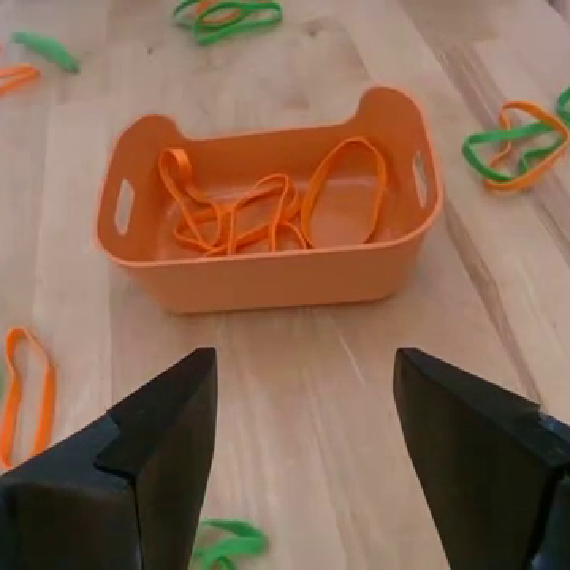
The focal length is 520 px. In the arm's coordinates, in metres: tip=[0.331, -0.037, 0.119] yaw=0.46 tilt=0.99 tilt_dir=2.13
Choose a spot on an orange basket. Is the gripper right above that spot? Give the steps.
Orange basket: at (344, 271)
Going straight down, the gripper lands at: (334, 514)
Gap right in the picture ≈ 0.014 m
Gap up in the picture ≈ 0.088 m
Picture right, in the arm's axes = (cos(yaw), sin(yaw)) = (cos(0.46), sin(0.46)) = (0.896, 0.444)
Picture up, in the arm's axes = (-sin(yaw), cos(yaw)) = (-0.444, 0.896)
Move = gap right × picture right + gap up × picture up = 0.014 × (0.896, 0.444) + 0.088 × (-0.444, 0.896) = (-0.027, 0.085) m
New position = tip + move = (0.331, -0.037) + (-0.027, 0.085) = (0.304, 0.048) m
Length of the move = √((-0.027)² + 0.085²) = 0.089 m
Lined up (within 0.02 m)? 0.089 ≥ 0.02, so no
